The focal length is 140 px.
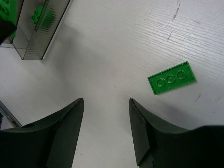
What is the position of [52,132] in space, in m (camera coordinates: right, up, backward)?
(-0.032, -0.025, -0.073)

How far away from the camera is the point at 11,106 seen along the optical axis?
50.6cm

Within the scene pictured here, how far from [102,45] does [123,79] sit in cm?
7.9

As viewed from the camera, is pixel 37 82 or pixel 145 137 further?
pixel 37 82

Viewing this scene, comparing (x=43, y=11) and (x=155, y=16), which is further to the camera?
(x=43, y=11)

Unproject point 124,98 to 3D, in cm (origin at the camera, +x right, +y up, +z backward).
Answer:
(2.4, -2.4, -26.6)

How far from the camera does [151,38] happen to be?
22.6 centimetres

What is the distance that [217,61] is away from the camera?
0.187m

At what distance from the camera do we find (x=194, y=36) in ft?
0.645

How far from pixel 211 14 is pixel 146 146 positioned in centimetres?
20.5

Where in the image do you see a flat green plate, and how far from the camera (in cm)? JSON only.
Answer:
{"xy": [171, 77], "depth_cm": 21.3}

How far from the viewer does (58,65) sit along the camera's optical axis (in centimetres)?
34.8

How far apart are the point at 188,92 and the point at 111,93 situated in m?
0.138

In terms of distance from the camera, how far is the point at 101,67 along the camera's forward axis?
28.4 cm

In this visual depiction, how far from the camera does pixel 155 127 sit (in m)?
0.073

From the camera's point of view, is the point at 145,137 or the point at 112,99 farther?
the point at 112,99

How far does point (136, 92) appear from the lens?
25.2cm

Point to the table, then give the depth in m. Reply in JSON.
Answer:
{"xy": [115, 45], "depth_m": 0.261}

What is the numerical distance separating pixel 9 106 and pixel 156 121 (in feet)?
1.962
